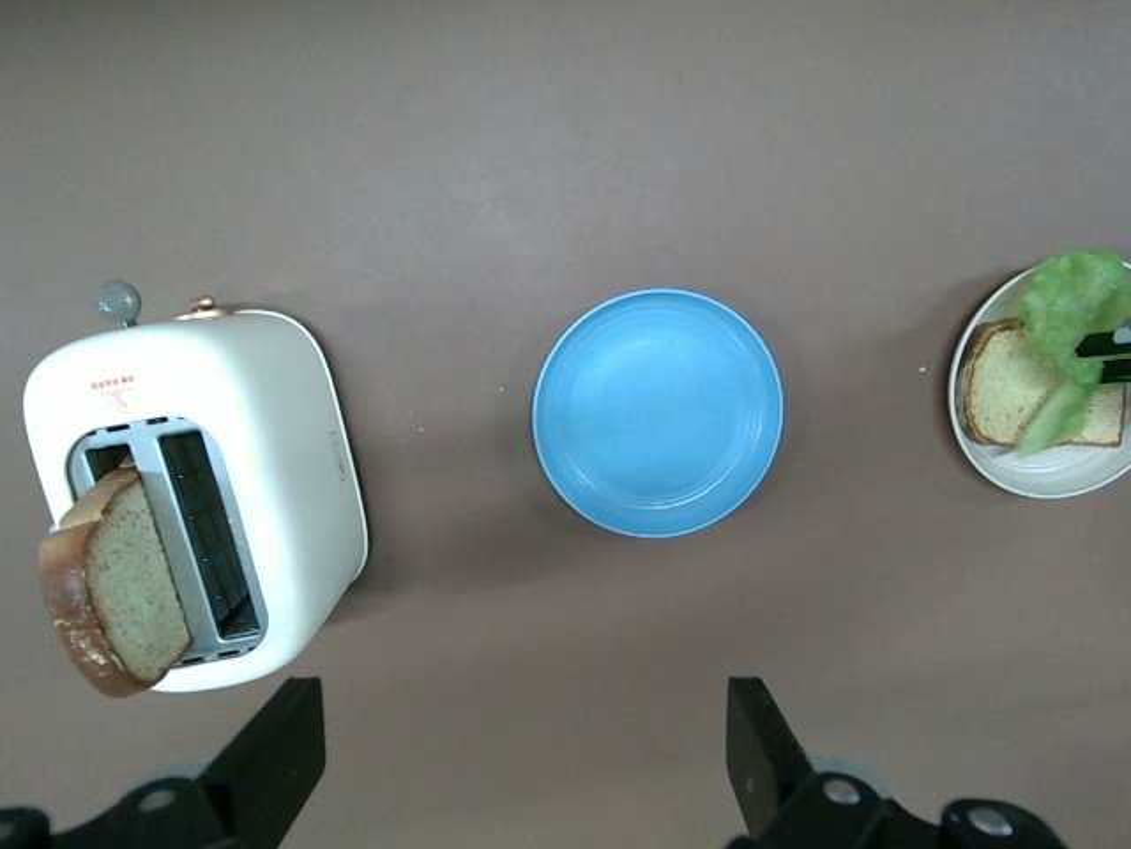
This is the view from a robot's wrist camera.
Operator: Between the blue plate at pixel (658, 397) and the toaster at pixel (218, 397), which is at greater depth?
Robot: the blue plate
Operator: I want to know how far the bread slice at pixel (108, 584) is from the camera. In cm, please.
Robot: 34.2 cm
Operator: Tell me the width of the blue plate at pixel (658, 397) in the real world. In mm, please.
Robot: 198 mm
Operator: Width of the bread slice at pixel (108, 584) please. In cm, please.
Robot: 7.0 cm
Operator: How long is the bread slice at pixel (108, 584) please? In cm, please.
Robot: 10.4 cm
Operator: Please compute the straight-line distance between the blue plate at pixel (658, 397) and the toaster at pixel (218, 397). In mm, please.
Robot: 318 mm
